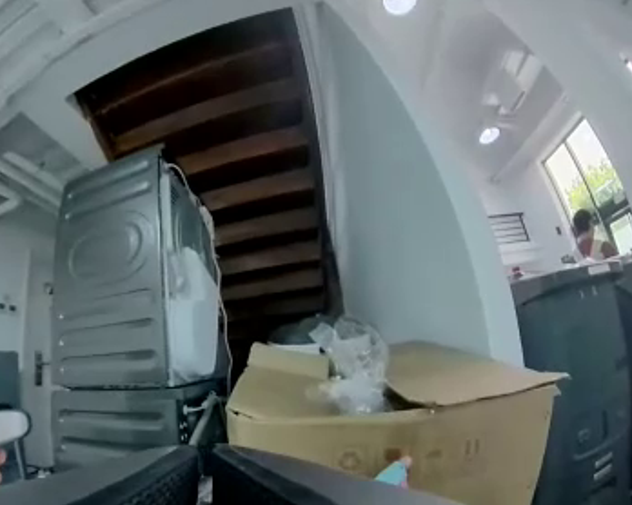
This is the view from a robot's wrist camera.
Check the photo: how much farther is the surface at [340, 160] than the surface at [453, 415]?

The gap is 144 cm.

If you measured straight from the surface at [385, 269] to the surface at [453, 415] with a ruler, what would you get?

Roughly 101 cm in a straight line.

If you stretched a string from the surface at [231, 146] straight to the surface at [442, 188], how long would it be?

~128 cm

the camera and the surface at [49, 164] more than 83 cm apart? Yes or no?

Yes.

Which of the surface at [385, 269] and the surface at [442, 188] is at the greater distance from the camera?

The surface at [385, 269] lies farther out.

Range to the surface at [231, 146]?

That's 164 cm.

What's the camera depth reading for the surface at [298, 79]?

Around 151 cm.

